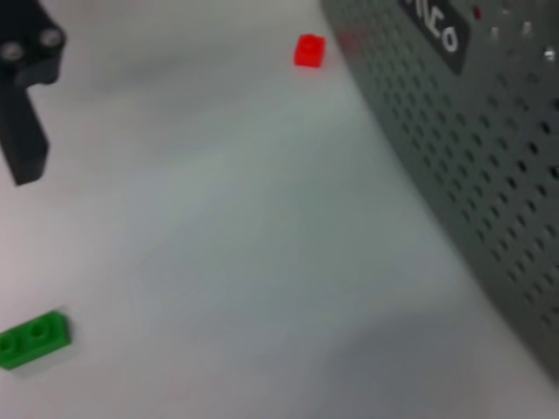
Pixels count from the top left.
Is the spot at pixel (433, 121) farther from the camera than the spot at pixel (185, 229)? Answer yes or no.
no
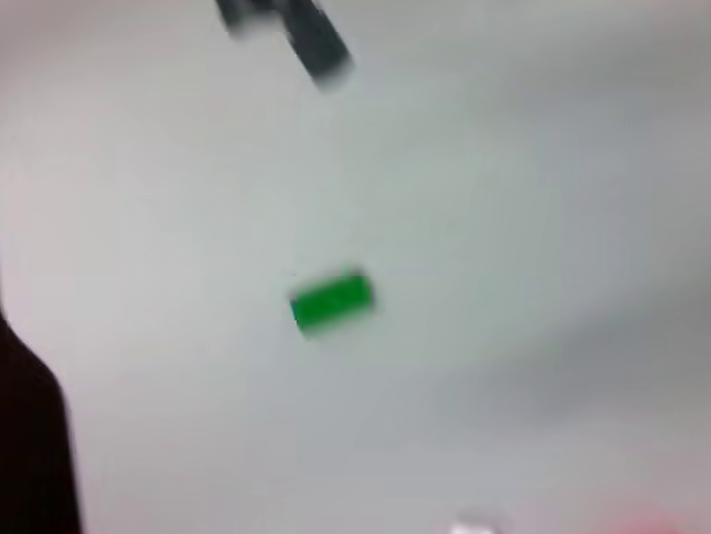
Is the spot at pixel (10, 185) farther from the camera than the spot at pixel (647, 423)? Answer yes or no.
yes
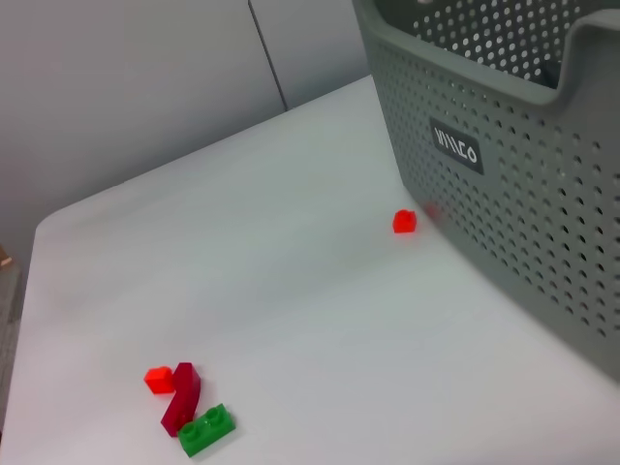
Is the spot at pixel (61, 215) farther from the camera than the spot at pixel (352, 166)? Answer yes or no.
yes
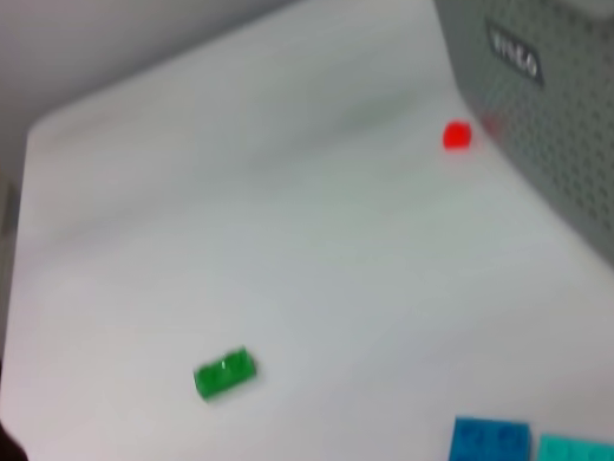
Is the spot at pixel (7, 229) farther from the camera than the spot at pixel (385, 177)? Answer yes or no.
yes
